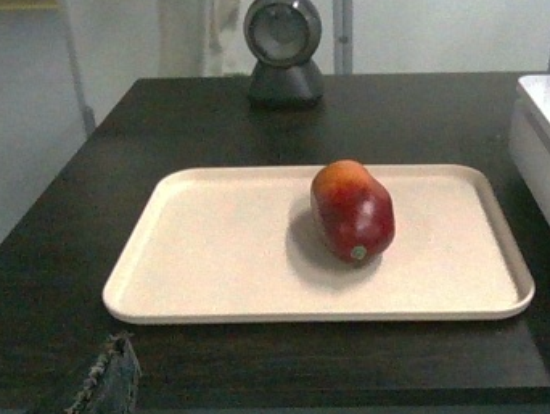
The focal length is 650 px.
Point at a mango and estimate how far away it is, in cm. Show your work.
Location: (352, 210)
Endpoints: (320, 225), (390, 197)
Span in pixels = √((390 - 320)² + (225 - 197)²) = 75 px
Actual span ≈ 5.8 cm
Depth = focal length × actual span / span in pixels = 650 × 5.8 / 75 = 50.3 cm
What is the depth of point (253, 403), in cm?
39.2
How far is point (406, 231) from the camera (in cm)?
54.0
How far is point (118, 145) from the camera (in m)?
0.710
